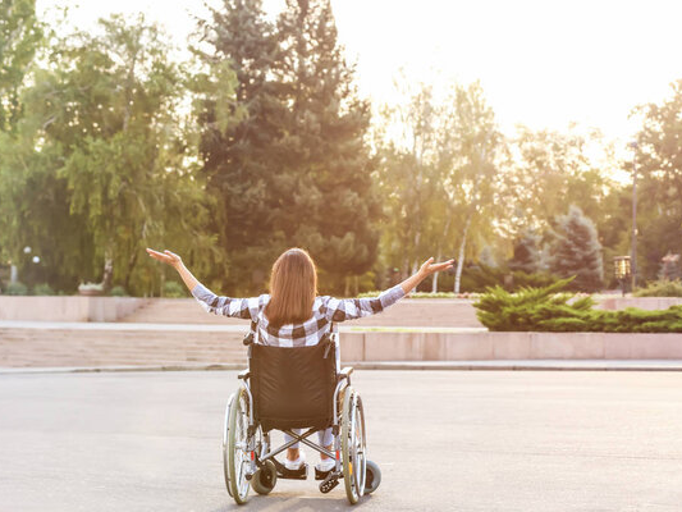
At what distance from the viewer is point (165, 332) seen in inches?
1183

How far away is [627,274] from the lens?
1742 inches

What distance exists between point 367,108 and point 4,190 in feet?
76.5

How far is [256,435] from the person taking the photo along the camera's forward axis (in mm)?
7197

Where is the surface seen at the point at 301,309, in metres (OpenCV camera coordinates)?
(-0.24, 0.32, 6.99)

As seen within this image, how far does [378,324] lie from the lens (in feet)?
129

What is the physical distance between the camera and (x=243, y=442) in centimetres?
695

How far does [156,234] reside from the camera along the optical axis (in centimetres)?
4360

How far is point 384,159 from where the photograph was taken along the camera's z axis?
64.2m

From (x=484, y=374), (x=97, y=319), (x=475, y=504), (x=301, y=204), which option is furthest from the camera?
(x=301, y=204)

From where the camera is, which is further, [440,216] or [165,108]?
[440,216]

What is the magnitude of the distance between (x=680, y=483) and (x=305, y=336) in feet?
9.54

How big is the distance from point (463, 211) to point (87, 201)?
2804 cm

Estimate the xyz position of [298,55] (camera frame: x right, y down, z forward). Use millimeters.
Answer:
(-2143, -10162, 59226)

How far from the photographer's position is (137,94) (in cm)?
4474

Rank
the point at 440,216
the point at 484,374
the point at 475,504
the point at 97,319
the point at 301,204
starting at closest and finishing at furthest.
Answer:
the point at 475,504, the point at 484,374, the point at 97,319, the point at 301,204, the point at 440,216

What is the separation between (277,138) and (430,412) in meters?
44.1

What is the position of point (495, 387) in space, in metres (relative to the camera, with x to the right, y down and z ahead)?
(2.47, 2.09, 18.68)

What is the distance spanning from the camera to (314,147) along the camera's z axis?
190ft

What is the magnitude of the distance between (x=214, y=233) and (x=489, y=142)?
59.8 feet

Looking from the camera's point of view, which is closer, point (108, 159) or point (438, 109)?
point (108, 159)

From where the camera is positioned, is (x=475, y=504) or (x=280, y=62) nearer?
(x=475, y=504)

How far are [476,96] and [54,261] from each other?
28.5 metres
